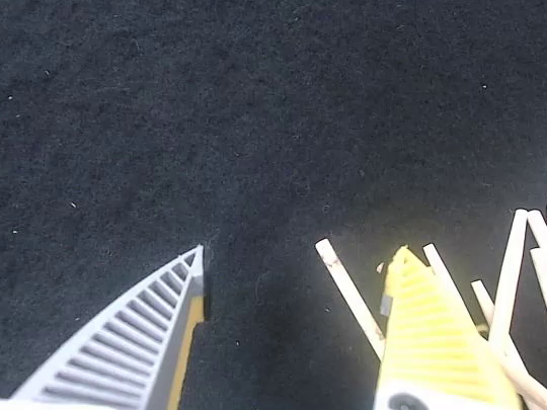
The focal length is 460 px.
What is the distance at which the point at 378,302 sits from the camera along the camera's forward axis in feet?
0.580

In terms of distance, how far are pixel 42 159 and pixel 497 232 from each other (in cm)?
18.6

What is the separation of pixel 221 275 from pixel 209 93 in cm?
8.0

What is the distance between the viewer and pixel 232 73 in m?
0.204

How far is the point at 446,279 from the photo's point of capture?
0.601 ft

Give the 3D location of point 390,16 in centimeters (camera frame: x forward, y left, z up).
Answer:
(22.8, -5.8, 9.3)

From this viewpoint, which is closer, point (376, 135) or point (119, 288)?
point (119, 288)

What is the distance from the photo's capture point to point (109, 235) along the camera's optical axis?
0.172m

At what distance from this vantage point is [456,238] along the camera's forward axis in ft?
0.626

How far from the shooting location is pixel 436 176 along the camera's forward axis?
200 mm

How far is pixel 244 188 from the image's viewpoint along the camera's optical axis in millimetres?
186

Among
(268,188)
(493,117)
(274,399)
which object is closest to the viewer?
(274,399)

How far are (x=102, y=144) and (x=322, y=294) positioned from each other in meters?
0.106

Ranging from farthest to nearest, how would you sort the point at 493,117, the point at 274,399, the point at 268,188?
1. the point at 493,117
2. the point at 268,188
3. the point at 274,399

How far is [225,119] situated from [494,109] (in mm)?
125

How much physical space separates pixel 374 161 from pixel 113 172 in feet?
0.354

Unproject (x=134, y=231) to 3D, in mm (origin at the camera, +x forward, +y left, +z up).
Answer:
(174, 53, -10)

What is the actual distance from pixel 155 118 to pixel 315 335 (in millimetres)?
108

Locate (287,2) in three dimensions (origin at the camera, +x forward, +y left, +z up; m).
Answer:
(0.222, -0.007, 0.098)

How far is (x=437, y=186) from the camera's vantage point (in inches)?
7.79

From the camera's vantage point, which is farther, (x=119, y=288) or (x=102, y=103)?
(x=102, y=103)

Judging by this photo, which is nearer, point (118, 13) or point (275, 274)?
point (275, 274)

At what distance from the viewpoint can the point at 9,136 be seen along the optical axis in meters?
0.180
